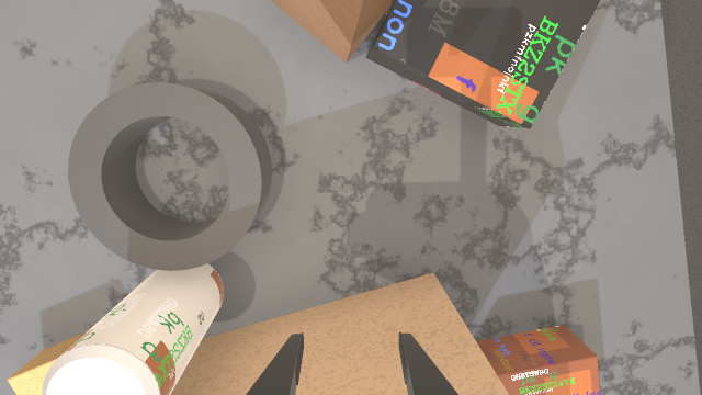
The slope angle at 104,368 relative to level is 0 deg.
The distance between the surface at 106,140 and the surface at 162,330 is 11.7 centimetres.
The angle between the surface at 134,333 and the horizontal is 90 deg.
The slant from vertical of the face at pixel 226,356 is 0 deg.
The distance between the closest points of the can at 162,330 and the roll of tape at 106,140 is 0.5 centimetres.
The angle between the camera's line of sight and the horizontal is 79 deg.
